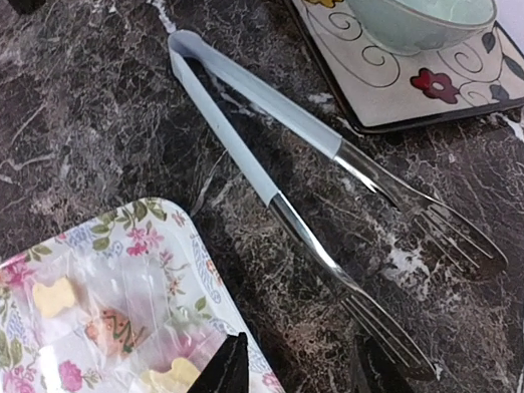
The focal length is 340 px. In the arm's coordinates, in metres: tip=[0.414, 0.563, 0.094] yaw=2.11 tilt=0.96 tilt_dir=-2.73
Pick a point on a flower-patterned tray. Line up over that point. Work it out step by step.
Flower-patterned tray: at (32, 383)
Spot straight below the gripper: (275, 350)
Offset right in the image ≈ -0.125 m
Offset up in the image ≈ -0.035 m
Image right, in the arm's axes = (cos(yaw), sin(yaw)) = (cos(2.11), sin(2.11)) = (-0.513, 0.858)
Image up, in the arm's axes = (-sin(yaw), cos(yaw)) = (-0.858, -0.513)
Move = offset right · image right + offset up · image up = -0.125 · (-0.513, 0.858) + (-0.035) · (-0.858, -0.513) = (0.094, -0.089) m
New position = tip + move = (0.414, 0.563) + (0.094, -0.089) = (0.508, 0.474) m
Length of the move = √(0.094² + (-0.089)²) = 0.129 m
Already lined up (within 0.02 m)? 0.129 ≥ 0.02, so no
